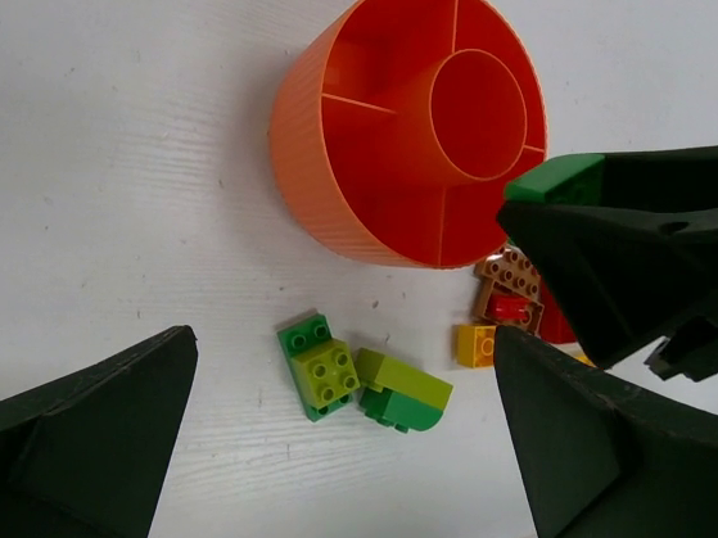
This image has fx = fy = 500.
### checking depth order, pixel (x=491, y=270) or pixel (x=681, y=206) nearer the camera?
pixel (x=681, y=206)

### checking depth order, pixel (x=120, y=170) or pixel (x=617, y=109) nearer the camera?
pixel (x=120, y=170)

### how far away is pixel (x=120, y=221) from the camera in this shot
0.274 m

